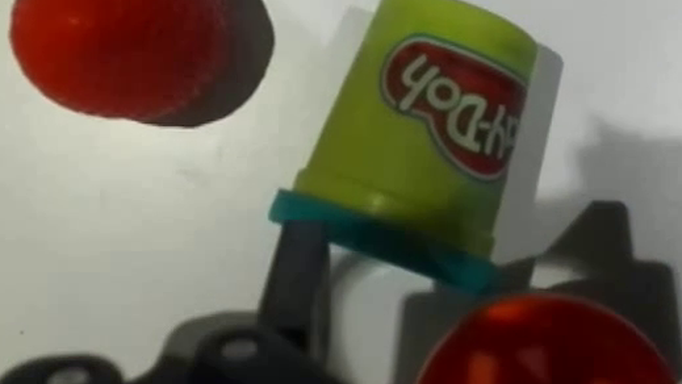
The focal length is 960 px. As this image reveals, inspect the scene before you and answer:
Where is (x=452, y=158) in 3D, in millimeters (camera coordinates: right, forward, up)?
(23, 192, 7)

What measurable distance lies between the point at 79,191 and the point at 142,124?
0.023 metres

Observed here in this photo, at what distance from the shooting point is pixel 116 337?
24.6cm

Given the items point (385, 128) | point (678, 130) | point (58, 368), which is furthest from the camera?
point (678, 130)

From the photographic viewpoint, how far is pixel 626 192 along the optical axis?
0.231m

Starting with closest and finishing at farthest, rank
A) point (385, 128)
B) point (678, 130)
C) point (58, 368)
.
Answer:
1. point (58, 368)
2. point (385, 128)
3. point (678, 130)

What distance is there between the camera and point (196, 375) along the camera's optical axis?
11.5 cm

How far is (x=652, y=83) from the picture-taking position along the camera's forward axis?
0.748ft

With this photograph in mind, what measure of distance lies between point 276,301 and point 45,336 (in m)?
0.134

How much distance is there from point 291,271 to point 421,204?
0.057m

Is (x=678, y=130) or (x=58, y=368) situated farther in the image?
(x=678, y=130)

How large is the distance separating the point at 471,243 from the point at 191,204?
79 millimetres

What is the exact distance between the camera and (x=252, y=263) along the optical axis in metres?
0.241

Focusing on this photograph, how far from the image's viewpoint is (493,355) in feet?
0.620

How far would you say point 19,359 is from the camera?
0.248 m

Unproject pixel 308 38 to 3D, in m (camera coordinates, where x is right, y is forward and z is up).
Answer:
(-0.008, 0.236, 0.038)

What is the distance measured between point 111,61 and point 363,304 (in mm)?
86

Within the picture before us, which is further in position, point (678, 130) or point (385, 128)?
point (678, 130)

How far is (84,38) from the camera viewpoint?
0.631 ft

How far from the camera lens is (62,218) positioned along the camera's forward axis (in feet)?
0.803

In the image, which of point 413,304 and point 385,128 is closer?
point 385,128

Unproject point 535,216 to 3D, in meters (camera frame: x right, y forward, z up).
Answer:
(0.048, 0.233, -0.006)
